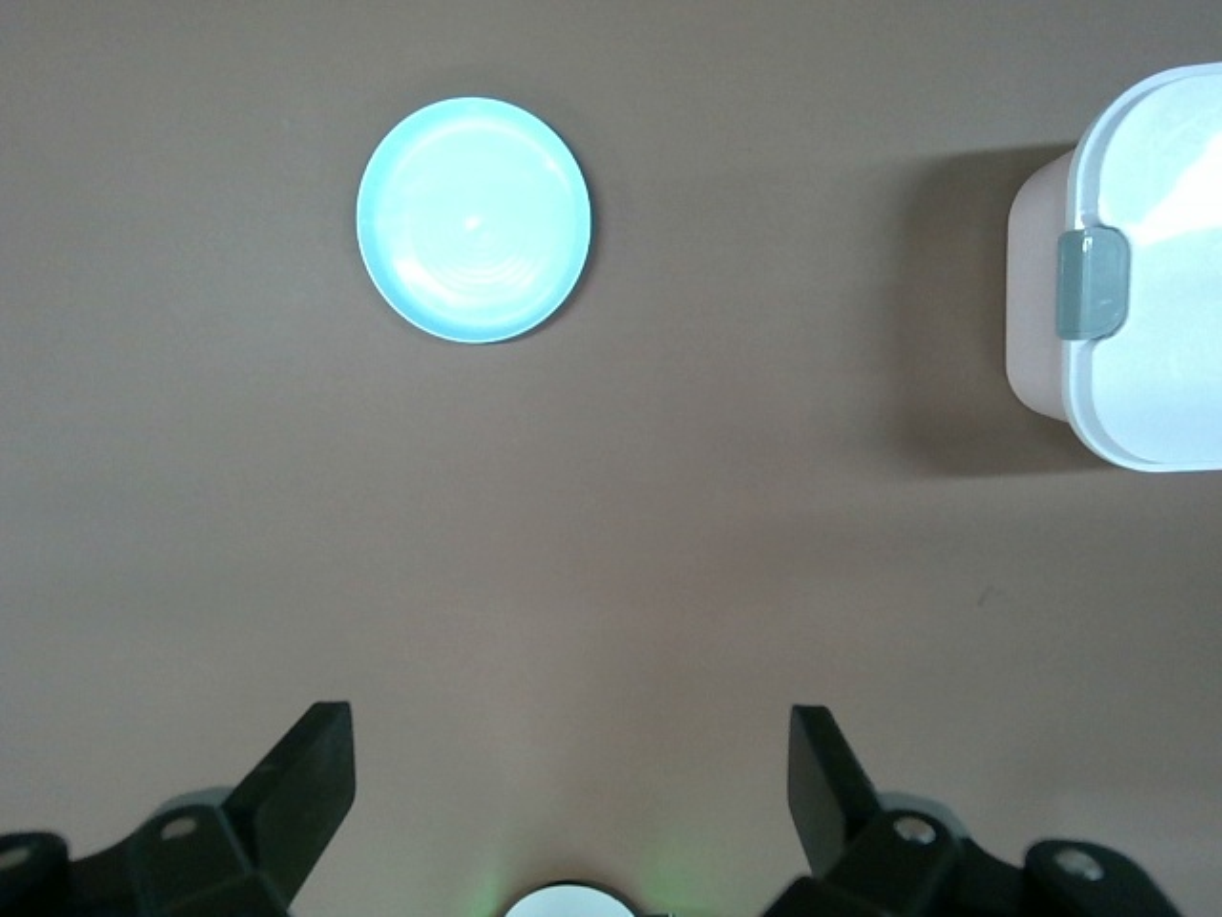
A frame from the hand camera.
Prompt: Judging by the image, how wide do you think the blue plate seen at (x=472, y=201) is?
(A) 12.6cm
(B) 18.4cm
Response: (B)

